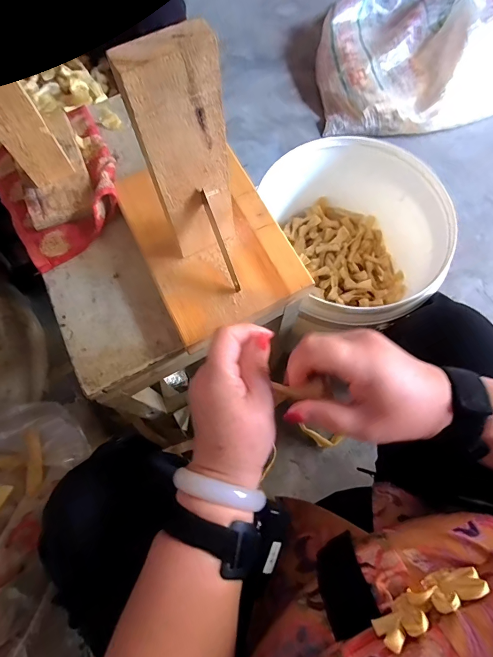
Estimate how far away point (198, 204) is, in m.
0.23
